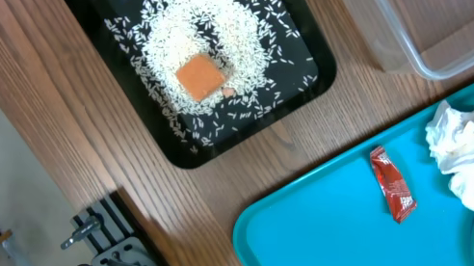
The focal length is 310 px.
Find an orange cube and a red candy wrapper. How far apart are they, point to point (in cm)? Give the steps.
Orange cube: pixel (200, 75), depth ~ 30.5 cm
Red candy wrapper: pixel (402, 203), depth ~ 33.2 cm
Offset across the image ~ 24.6 cm
Depth offset = 33.2 - 30.5 = 2.7 cm
Straight-line distance = sqrt(offset across the image**2 + depth offset**2) = sqrt(24.6**2 + 2.7**2) = 24.7 cm
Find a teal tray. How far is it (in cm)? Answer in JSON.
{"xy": [325, 248], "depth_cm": 36.6}
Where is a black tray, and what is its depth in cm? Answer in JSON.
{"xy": [253, 123], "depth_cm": 33.9}
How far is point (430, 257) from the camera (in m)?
0.361
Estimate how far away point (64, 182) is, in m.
0.371
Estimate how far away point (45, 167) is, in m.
0.368
